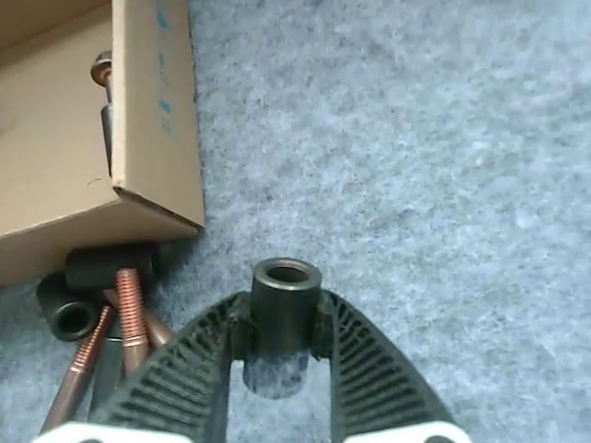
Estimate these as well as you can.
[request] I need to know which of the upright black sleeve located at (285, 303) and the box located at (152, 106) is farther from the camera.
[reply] Between the upright black sleeve located at (285, 303) and the box located at (152, 106), the greater distance from the camera belongs to the box.
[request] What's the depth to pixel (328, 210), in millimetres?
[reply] The distance between the lens and pixel (328, 210) is 172 mm.
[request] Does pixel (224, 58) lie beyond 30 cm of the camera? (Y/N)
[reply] N
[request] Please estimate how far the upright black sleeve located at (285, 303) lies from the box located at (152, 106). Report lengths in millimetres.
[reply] The distance separating the upright black sleeve located at (285, 303) and the box located at (152, 106) is roughly 103 mm.
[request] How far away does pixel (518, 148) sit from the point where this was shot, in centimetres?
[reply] Pixel (518, 148) has a depth from the camera of 15.3 cm.
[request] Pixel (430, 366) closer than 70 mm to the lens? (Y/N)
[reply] N
